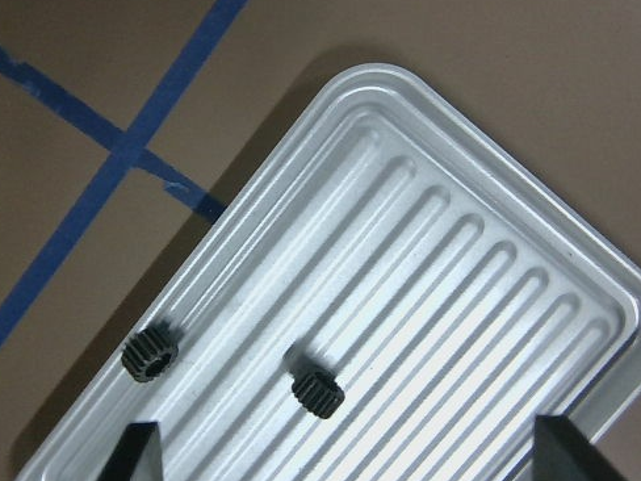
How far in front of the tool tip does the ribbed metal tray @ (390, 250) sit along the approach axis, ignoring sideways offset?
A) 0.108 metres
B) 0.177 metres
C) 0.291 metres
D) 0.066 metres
A
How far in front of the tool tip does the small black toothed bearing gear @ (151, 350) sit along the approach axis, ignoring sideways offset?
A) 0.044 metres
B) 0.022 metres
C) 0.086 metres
C
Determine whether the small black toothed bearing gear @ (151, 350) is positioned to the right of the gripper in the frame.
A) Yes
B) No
B
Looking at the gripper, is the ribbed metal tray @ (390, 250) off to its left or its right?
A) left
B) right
B
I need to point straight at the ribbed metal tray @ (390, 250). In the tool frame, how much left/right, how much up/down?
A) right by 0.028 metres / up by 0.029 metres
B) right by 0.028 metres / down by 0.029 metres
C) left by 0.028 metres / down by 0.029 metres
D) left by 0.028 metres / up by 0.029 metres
A
